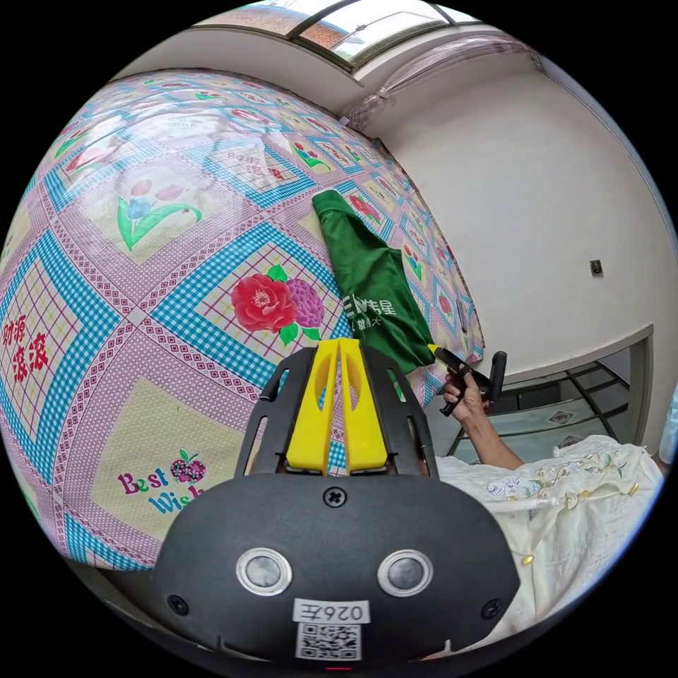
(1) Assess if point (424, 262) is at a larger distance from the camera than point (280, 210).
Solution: Yes.
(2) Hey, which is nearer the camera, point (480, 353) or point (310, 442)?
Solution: Point (310, 442).
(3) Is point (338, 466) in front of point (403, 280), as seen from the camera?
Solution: Yes.
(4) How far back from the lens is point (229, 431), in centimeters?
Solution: 19.6 centimetres.
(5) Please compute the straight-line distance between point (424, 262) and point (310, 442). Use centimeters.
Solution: 93.8 centimetres.
